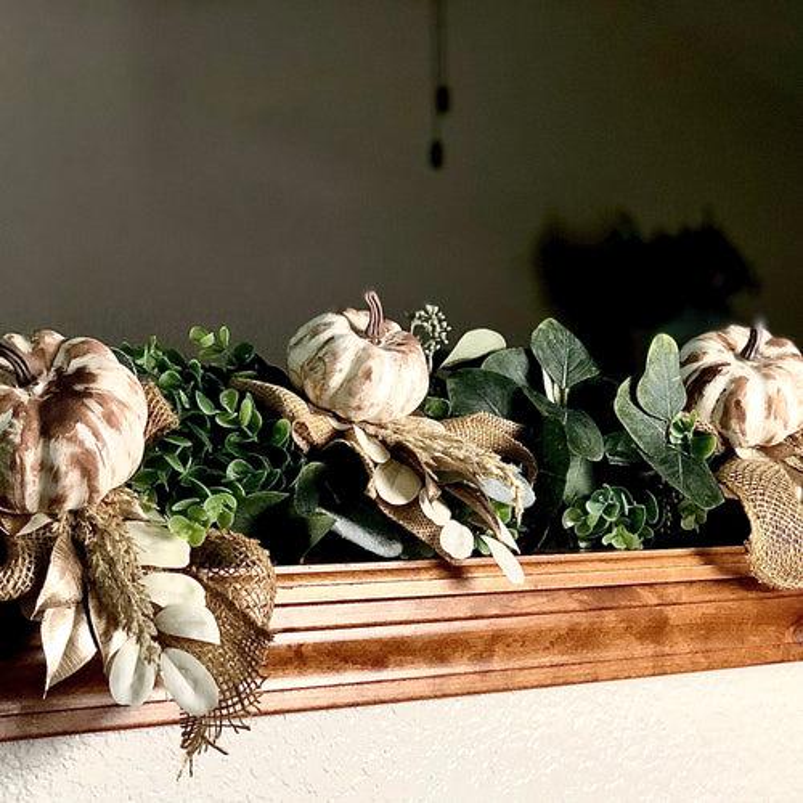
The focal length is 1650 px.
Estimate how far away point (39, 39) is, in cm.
130.1
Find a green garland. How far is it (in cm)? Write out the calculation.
Pixel: (538, 384)
Edges: (148, 452), (712, 447)
Size in pixels = √((712 - 148)² + (452 - 447)²) = 564 px
Physical size ≈ 41.1 cm
Distance from the camera = focal length × physical size / size in pixels = 1650 × 41.1 / 564 = 120.2 cm
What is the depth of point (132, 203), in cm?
132.1
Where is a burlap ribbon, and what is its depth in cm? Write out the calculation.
Pixel: (415, 450)
Edges: (232, 383), (530, 482)
Size in pixels = √((530 - 232)² + (482 - 383)²) = 314 px
Physical size ≈ 21.1 cm
Distance from the camera = focal length × physical size / size in pixels = 1650 × 21.1 / 314 = 110.9 cm
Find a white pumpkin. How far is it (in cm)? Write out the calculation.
Pixel: (358, 365)
Edges: (289, 342), (427, 387)
Size in pixels = √((427 - 289)² + (387 - 342)²) = 145 px
Physical size ≈ 9.7 cm
Distance from the camera = focal length × physical size / size in pixels = 1650 × 9.7 / 145 = 110.4 cm
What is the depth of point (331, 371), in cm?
109.9
